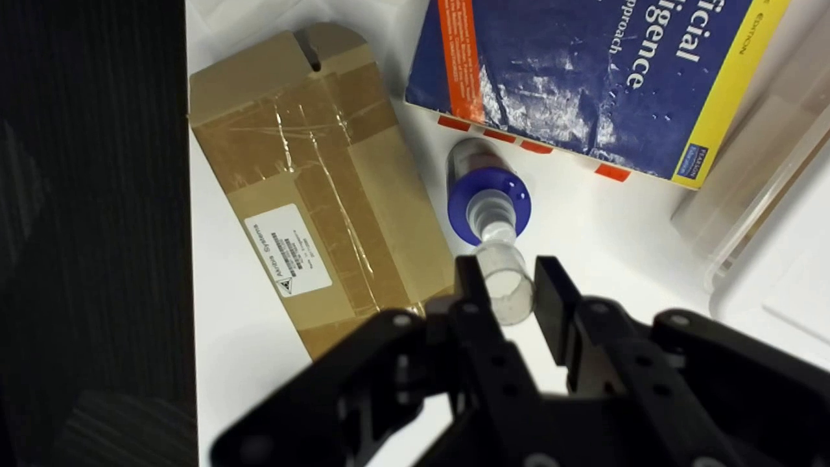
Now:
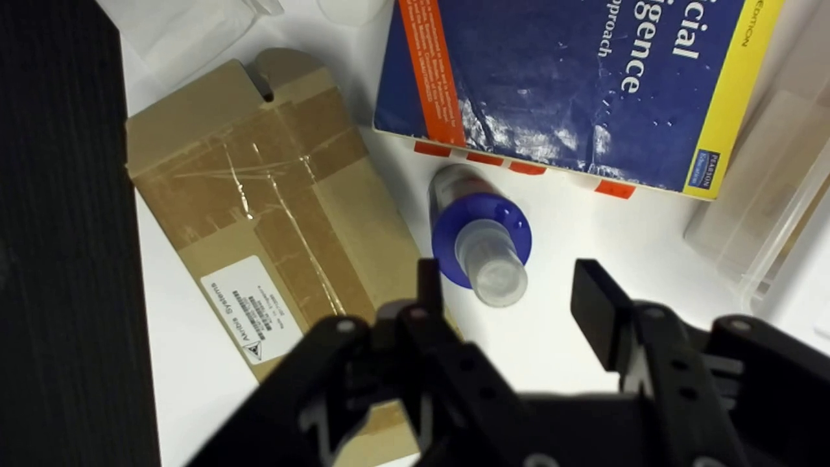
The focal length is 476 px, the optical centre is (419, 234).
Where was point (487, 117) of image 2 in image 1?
[505, 99]
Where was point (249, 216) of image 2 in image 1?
[291, 170]
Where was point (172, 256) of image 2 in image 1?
[222, 198]
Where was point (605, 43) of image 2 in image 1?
[617, 41]
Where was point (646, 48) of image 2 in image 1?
[652, 48]
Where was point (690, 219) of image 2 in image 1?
[679, 204]
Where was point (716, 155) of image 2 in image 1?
[704, 150]
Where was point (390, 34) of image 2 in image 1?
[426, 18]
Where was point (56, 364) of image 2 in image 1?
[83, 291]
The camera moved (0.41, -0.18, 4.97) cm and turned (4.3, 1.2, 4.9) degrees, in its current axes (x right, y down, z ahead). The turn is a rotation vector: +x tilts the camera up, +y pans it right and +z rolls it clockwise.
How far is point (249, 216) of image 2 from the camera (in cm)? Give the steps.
In image 1: (291, 170)
Lens distortion: small
Corrected for the turn = (291, 170) rotated by (-4.3, -1.2, -4.9) degrees = (278, 217)
Shift in x = 278 - 249 = 29 px
Pixels from centre = 278 - 419 = -141 px
Depth = (focal length · move right - pixels from centre · move ahead) / shift = (476 · 0.41 - (-141) · 4.97) / 29 = (195.16 - (-700.77)) / 29 = 895.93 / 29 = 30.9 cm
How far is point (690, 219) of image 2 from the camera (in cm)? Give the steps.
In image 1: (679, 204)
Lens distortion: small
Corrected for the turn = (679, 204) rotated by (-4.3, -1.2, -4.9) degrees = (663, 219)
Shift in x = 663 - 690 = -27 px
Pixels from centre = 663 - 419 = 244 px
Depth = (focal length · move right - pixels from centre · move ahead) / shift = (476 · 0.41 - 244 · 4.97) / (-27) = (195.16 - 1212.68) / (-27) = -1017.52 / (-27) = 37.7 cm
